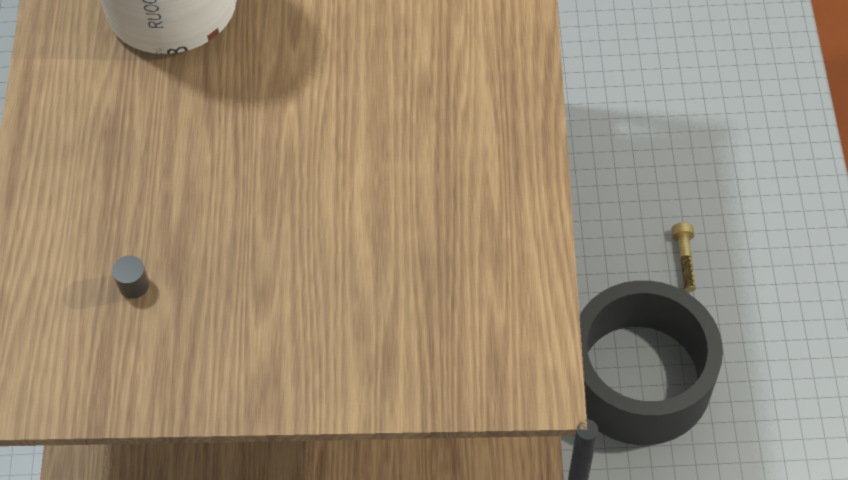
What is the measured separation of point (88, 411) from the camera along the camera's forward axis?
2.274ft

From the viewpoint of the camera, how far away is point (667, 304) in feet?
3.301

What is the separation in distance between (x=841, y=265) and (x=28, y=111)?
567 mm

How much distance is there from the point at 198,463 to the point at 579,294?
0.326m

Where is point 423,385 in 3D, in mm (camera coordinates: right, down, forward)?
(0, 65, 697)

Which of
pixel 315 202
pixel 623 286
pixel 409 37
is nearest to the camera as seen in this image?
pixel 315 202

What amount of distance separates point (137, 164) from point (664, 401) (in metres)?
0.379

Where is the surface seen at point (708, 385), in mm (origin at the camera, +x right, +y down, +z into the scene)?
(177, 90, 967)

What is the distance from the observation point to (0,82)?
3.782 ft

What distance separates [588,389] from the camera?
3.187 feet

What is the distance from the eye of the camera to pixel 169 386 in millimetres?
699

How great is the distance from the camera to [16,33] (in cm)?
80.0

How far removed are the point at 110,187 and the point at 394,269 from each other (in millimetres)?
146

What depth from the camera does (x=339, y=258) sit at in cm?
73.0

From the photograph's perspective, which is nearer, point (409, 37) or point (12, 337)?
point (12, 337)

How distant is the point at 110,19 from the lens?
30.77 inches

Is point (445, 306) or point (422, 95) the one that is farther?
point (422, 95)

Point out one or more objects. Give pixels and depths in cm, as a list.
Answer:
- bolt (683, 240): 106.2 cm
- cap (130, 276): 71.0 cm
